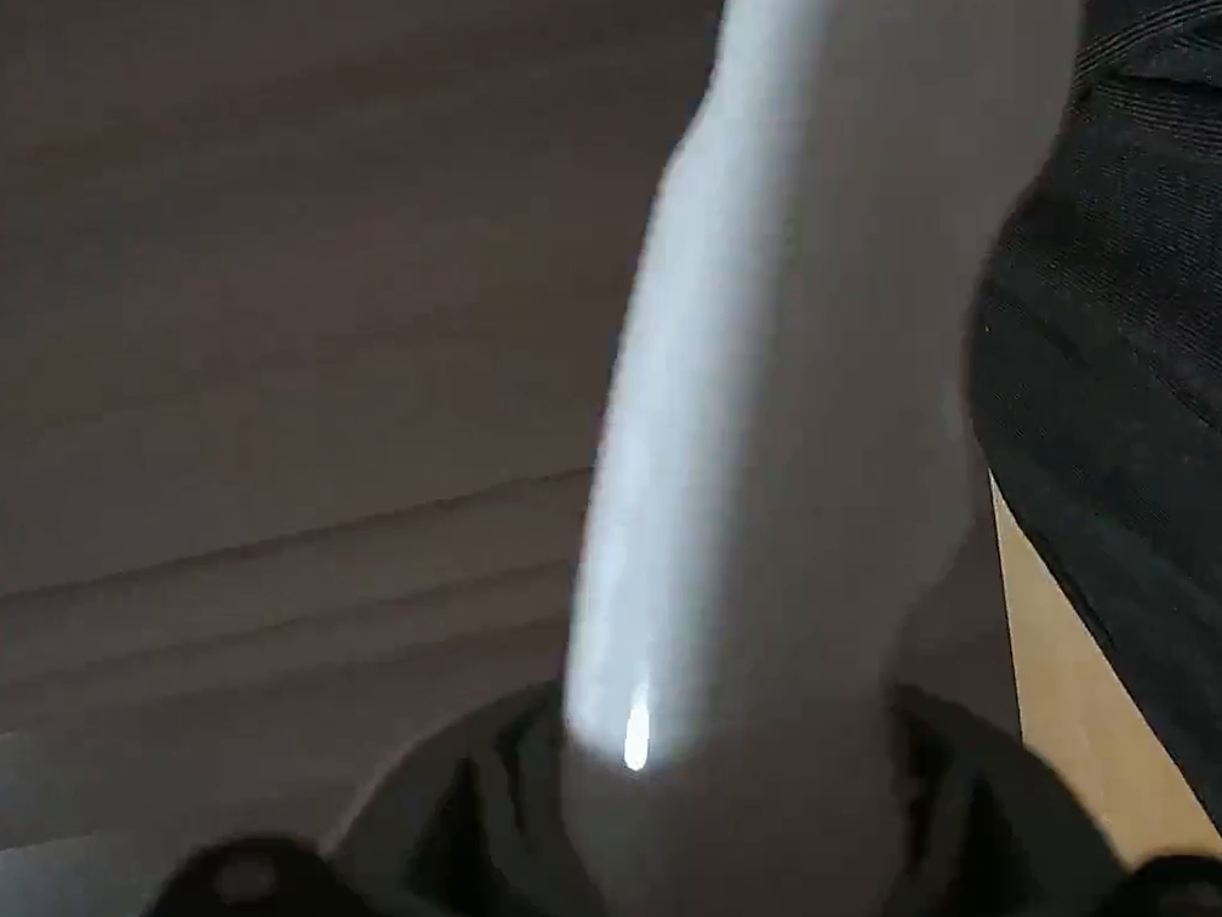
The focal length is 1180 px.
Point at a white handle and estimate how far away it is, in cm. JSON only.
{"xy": [781, 485], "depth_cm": 8.4}
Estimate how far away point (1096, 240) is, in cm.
34.2
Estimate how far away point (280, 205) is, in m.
1.14
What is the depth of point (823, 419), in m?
0.08
